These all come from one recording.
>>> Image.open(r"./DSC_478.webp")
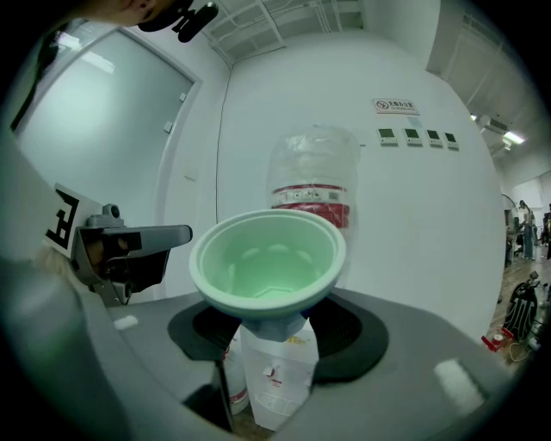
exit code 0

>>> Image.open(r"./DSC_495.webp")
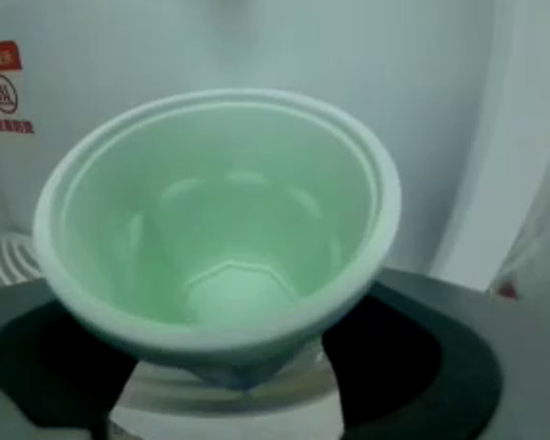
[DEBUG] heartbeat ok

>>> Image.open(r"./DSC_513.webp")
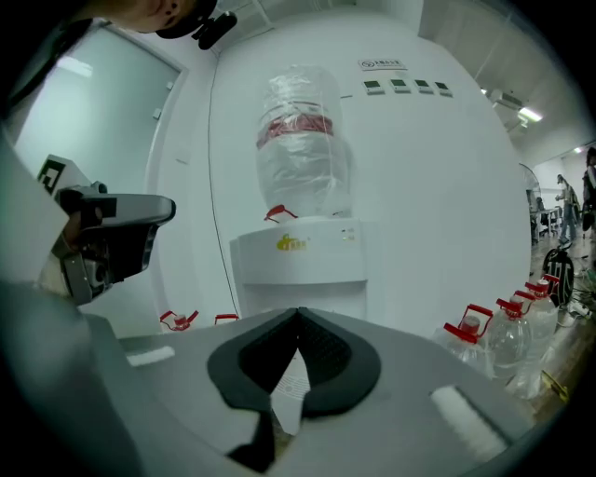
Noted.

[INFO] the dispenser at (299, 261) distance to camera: 24.7 cm
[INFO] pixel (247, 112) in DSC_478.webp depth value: 75.2 cm
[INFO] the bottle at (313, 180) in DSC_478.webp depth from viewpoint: 29.5 cm
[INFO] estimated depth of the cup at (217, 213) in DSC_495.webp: 10.3 cm
